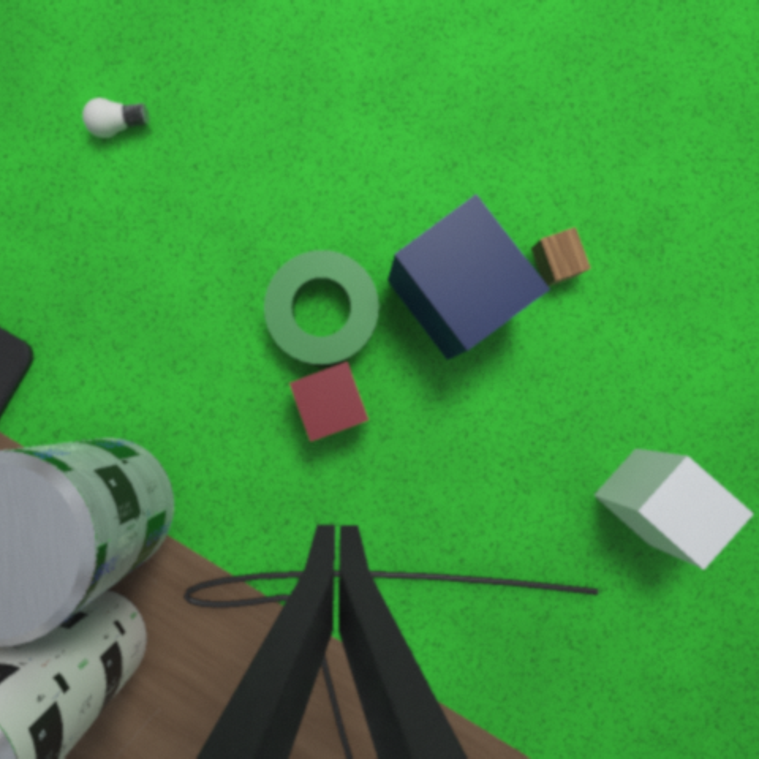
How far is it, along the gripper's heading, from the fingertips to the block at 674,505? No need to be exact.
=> Approximately 12cm.
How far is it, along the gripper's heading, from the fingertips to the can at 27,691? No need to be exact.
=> Approximately 5cm.
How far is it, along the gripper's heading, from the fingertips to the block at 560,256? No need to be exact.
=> Approximately 20cm.
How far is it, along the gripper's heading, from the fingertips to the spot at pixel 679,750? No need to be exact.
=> Approximately 12cm.
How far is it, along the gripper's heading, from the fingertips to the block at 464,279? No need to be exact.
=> Approximately 15cm.
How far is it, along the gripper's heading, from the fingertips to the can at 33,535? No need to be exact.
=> Approximately 7cm.
